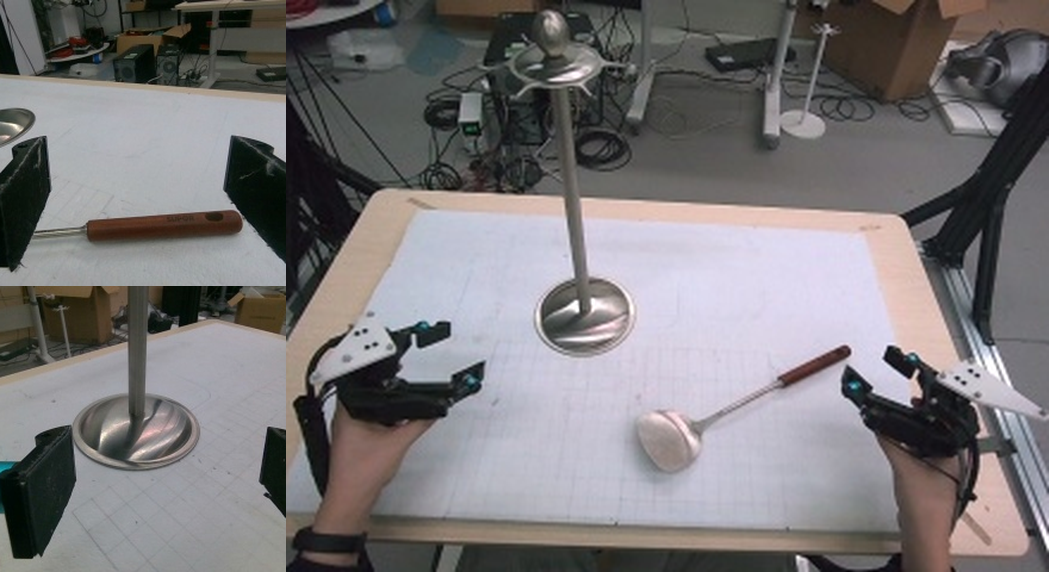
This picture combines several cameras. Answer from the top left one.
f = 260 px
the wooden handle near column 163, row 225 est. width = 0.018 m
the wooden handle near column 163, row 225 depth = 0.205 m
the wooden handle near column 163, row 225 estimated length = 0.121 m
